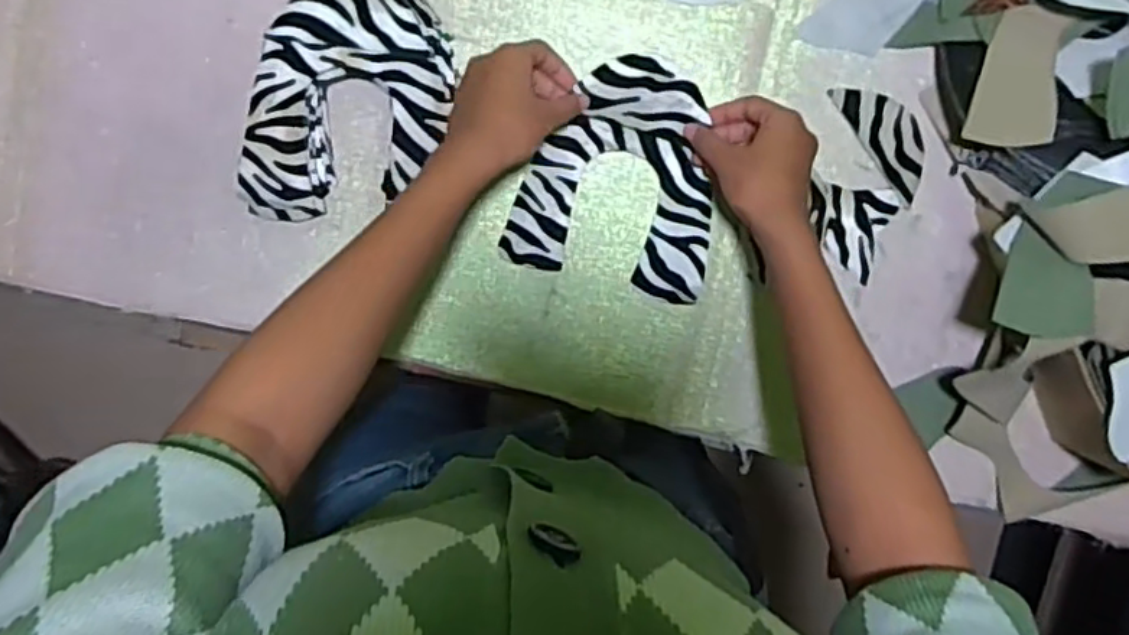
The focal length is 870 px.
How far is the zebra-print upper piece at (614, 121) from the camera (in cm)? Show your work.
Edges: (650, 56), (650, 296)
Actual span ≈ 17.7 cm
Apparent span = 296 − 56 = 240 px
Depth = focal length × actual span ÷ apparent span = 870 × 17.7 ÷ 240 = 64.2 cm
